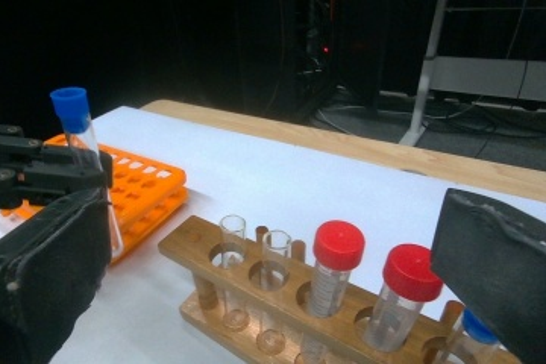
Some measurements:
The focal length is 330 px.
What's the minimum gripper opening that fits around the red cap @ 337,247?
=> ~1.9 centimeters
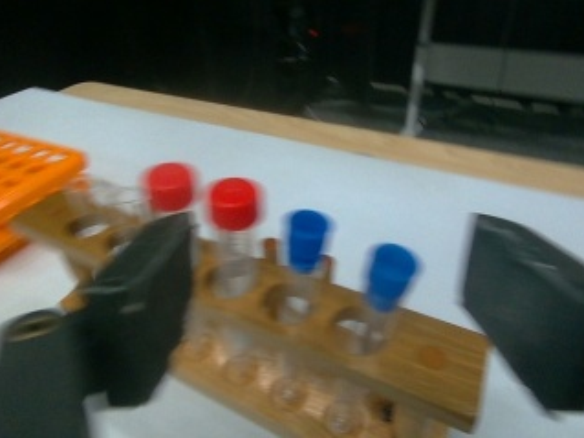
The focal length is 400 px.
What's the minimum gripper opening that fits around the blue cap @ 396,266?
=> ~1.3 centimeters
